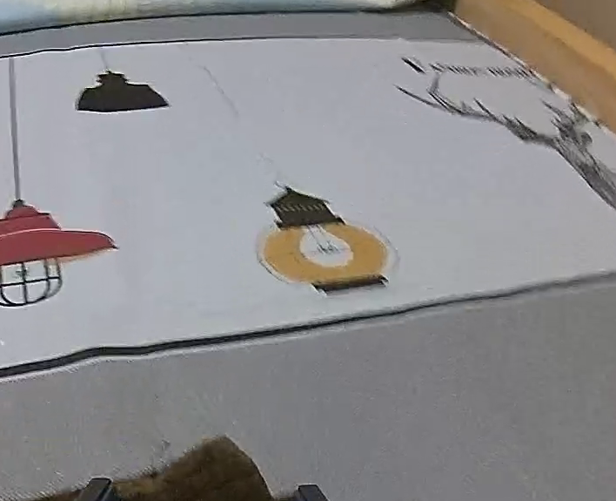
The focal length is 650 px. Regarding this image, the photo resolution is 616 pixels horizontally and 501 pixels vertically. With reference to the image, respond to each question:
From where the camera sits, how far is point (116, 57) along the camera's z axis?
0.454 metres

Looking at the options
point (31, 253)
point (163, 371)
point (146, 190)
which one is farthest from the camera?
point (146, 190)

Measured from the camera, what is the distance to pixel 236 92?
424 millimetres

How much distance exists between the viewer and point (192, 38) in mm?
498

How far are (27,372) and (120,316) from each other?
44 millimetres

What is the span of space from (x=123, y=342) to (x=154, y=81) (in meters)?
0.246

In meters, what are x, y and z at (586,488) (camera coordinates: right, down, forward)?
(0.105, 0.082, 0.211)

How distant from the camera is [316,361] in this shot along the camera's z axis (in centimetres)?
24.2

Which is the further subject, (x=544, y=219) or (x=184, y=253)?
(x=544, y=219)

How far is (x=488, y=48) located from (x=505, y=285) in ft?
1.209

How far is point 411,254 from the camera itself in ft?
1.001

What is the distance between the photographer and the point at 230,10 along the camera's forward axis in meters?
0.570

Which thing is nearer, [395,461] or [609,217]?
[395,461]

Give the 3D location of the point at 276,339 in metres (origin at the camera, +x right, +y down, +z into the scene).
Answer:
(-0.012, 0.034, 0.249)

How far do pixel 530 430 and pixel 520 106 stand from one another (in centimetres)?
32.5

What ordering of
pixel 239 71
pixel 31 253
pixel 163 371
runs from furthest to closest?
pixel 239 71 → pixel 31 253 → pixel 163 371

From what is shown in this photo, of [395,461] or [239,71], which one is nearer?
[395,461]

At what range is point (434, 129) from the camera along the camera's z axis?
0.421m

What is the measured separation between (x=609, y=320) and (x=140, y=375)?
0.719 ft

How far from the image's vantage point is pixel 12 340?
0.743 ft

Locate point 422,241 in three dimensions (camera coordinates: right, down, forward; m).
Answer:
(0.056, -0.005, 0.316)

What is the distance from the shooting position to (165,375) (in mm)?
226

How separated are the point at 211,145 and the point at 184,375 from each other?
171mm
